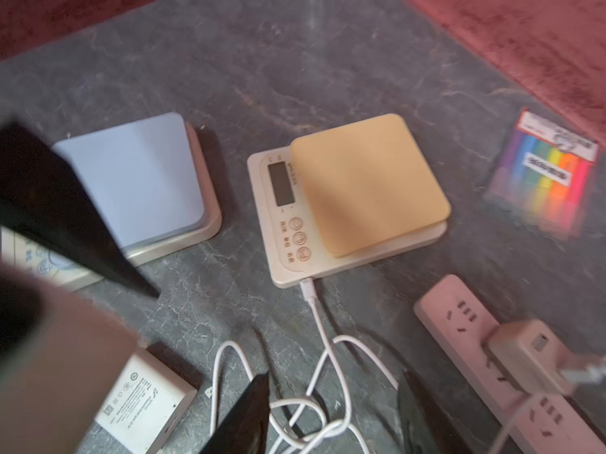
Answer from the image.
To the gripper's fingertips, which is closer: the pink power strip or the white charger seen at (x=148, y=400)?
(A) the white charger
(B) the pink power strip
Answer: (A)
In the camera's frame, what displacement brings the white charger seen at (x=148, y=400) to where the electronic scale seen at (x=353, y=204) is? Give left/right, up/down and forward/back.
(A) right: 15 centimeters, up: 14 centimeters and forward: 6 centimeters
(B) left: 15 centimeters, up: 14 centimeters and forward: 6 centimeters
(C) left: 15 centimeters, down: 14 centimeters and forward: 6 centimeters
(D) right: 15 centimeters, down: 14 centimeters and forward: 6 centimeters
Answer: (A)
